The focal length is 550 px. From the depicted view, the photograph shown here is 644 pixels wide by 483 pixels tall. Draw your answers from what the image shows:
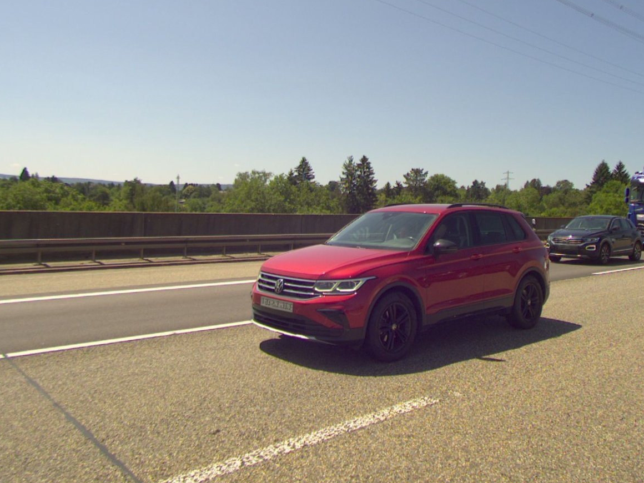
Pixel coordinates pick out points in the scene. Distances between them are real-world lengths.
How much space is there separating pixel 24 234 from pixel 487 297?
1270 centimetres

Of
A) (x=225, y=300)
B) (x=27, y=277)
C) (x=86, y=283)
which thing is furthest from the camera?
(x=27, y=277)

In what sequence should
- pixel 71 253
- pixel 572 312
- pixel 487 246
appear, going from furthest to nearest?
1. pixel 71 253
2. pixel 572 312
3. pixel 487 246

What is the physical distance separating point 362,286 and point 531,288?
319cm

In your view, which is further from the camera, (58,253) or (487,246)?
(58,253)

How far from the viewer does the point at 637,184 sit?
25018 millimetres

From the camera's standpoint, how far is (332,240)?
730 centimetres

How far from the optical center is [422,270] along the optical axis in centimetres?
592

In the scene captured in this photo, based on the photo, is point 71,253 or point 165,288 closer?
point 165,288

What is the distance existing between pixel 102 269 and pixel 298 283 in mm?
9851

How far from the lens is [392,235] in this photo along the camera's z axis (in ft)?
25.8

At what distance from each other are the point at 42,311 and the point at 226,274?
5435 mm

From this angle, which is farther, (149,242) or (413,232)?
(149,242)

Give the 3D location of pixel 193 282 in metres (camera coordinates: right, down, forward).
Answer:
(-2.72, 0.83, 11.76)

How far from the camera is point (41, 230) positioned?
48.9 ft

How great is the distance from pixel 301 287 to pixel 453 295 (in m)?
1.73

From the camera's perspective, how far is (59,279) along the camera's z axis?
12132 millimetres

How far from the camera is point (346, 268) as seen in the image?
5.57 m

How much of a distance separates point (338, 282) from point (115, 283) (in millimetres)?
7406

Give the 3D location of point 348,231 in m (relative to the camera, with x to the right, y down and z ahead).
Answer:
(0.36, -0.14, 7.30)

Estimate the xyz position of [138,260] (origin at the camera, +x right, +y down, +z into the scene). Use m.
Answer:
(-5.12, 0.50, 15.49)

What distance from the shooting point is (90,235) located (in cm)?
1573

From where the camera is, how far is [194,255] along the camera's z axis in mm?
17196
